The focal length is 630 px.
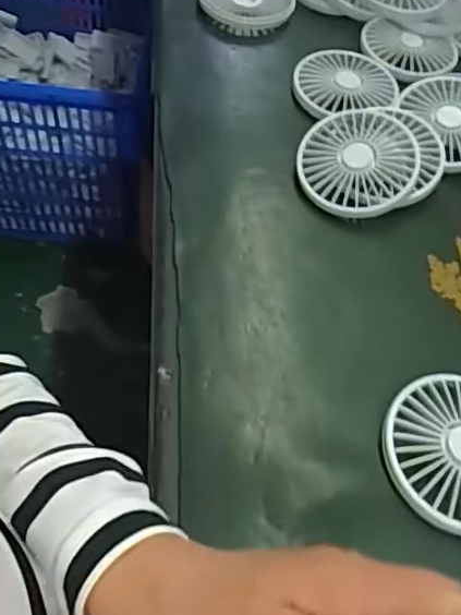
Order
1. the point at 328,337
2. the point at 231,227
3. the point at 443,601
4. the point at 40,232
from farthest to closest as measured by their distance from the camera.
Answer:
1. the point at 40,232
2. the point at 231,227
3. the point at 328,337
4. the point at 443,601

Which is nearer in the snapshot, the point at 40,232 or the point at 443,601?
the point at 443,601

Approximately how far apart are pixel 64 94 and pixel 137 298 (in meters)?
0.426

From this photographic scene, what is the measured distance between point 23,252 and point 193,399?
3.266 ft

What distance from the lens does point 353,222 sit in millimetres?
443

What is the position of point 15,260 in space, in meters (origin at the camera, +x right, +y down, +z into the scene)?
(-0.418, -0.094, 1.256)

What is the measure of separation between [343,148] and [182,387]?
0.692 feet

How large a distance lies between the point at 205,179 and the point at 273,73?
134 millimetres

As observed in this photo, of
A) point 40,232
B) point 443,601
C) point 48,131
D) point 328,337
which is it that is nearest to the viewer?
point 443,601

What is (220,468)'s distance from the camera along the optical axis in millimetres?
349

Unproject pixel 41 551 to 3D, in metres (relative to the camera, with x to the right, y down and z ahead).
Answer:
(-0.073, 0.094, 0.258)

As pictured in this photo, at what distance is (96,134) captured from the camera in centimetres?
102.9

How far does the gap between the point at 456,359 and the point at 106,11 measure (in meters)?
1.185

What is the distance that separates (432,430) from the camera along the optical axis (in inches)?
13.82

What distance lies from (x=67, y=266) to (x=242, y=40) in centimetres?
79.6

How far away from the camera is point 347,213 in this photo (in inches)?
17.22

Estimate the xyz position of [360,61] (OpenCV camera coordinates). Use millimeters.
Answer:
(112, -213, 527)

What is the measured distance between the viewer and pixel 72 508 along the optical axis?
10.16 inches

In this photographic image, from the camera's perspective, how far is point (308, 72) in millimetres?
516

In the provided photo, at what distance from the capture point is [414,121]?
46.6cm

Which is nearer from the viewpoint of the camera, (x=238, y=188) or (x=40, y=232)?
(x=238, y=188)

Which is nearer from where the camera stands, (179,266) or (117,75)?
(179,266)

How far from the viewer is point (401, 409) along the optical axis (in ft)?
1.171
